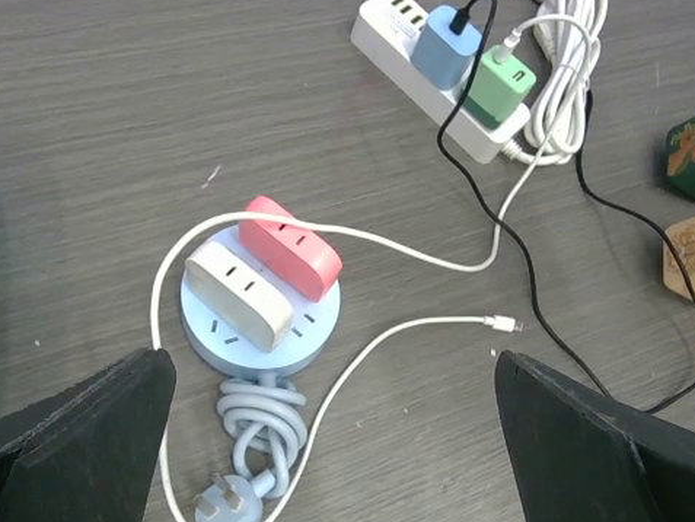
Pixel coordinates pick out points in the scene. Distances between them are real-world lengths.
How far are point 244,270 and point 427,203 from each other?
7.59 inches

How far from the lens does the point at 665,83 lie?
0.552 meters

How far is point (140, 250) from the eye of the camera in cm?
38.4

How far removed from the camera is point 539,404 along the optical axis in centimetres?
11.8

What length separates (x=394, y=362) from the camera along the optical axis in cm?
39.4

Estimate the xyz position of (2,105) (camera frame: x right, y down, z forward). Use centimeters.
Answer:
(-24.0, -10.8, 40.0)

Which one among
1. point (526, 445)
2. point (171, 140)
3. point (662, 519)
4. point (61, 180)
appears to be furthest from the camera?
point (171, 140)

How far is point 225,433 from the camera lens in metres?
0.354

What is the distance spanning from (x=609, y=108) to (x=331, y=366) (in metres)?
0.353

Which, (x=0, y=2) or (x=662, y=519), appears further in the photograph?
(x=0, y=2)

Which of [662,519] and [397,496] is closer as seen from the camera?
[662,519]

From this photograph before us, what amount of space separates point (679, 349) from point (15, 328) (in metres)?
0.481

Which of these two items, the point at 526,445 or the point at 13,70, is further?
the point at 13,70

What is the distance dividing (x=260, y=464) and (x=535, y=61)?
41.7cm

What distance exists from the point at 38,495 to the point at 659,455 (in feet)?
0.298

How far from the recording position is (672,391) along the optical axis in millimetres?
434

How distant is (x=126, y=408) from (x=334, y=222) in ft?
1.027

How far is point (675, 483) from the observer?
7.0 cm

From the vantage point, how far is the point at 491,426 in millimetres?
393

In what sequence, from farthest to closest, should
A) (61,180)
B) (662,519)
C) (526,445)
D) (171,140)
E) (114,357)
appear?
(171,140) > (61,180) > (114,357) > (526,445) > (662,519)

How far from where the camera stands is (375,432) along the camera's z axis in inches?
14.72

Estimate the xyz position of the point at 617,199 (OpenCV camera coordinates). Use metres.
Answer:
(0.229, -0.052, 0.489)

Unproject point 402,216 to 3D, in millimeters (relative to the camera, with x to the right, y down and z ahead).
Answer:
(42, -33, 438)
